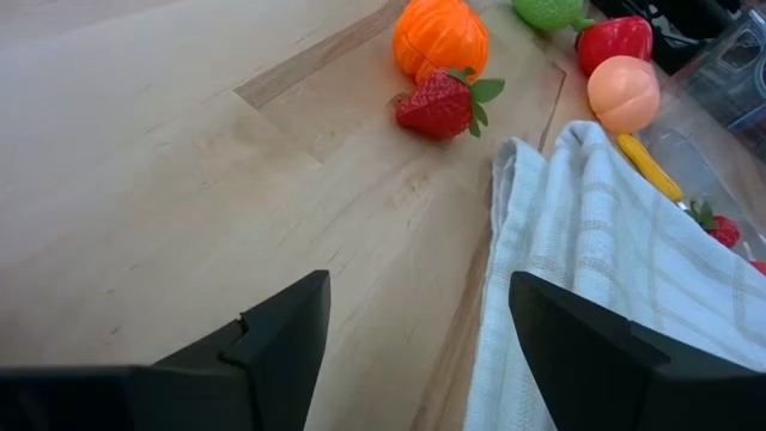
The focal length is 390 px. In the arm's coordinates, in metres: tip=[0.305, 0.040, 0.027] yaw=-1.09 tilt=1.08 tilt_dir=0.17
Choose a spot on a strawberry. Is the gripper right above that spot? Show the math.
Strawberry: pixel (447, 107)
Going straight down, the gripper lands at: (375, 320)
Offset right in the picture ≈ 0.019 m
Offset up in the picture ≈ 0.095 m
Picture right, in the arm's axes = (cos(yaw), sin(yaw)) = (cos(-1.09), sin(-1.09)) = (0.462, -0.887)
Picture up, in the arm's axes = (-sin(yaw), cos(yaw)) = (0.887, 0.462)
Move = offset right · picture right + offset up · picture up = 0.019 · (0.462, -0.887) + 0.095 · (0.887, 0.462) = (0.093, 0.027) m
Target = tip + move = (0.305, 0.040) + (0.093, 0.027) = (0.398, 0.067) m
Distance to move = √(0.093² + 0.027²) = 0.097 m
Lined up (within 0.02 m)? 0.097 ≥ 0.02, so no
